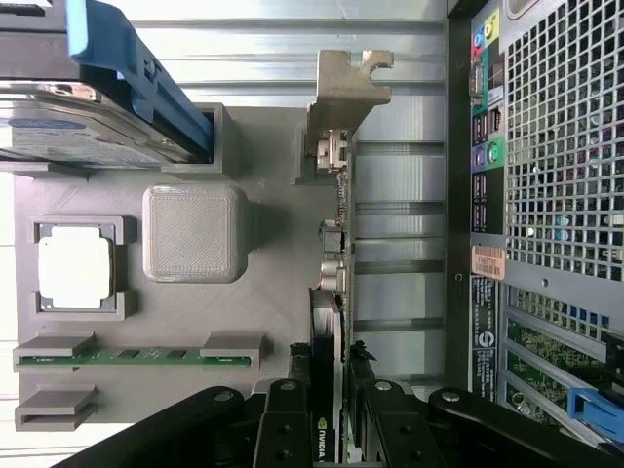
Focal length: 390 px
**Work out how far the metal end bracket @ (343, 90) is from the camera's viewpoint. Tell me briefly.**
The camera is 10.8 cm from the metal end bracket @ (343, 90).

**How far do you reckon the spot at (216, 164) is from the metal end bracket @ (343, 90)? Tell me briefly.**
Around 11.6 cm.

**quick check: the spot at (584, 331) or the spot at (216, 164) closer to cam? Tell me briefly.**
The nearer one is the spot at (584, 331).

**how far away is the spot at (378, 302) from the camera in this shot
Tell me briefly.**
Close to 26.0 cm.

